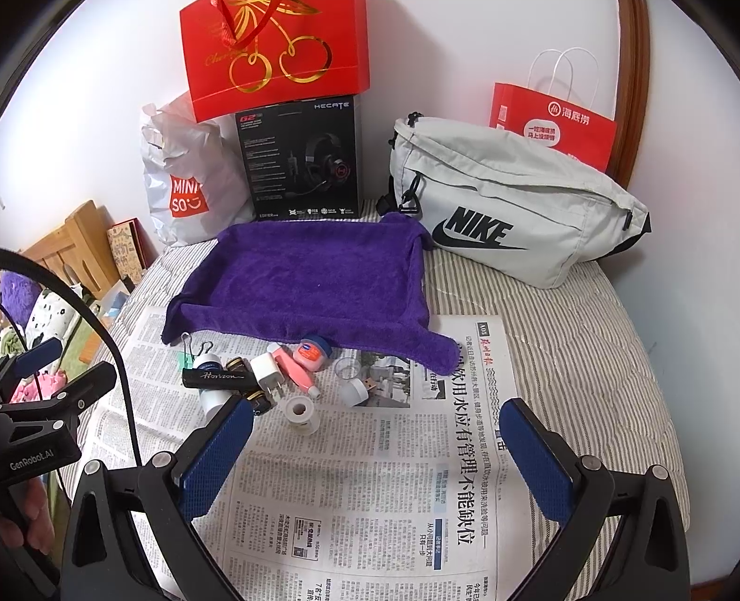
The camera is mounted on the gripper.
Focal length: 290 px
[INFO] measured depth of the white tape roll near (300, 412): 248 mm
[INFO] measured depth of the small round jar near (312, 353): 297 mm
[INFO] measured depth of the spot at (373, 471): 214 mm
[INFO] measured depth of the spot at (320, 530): 183 mm
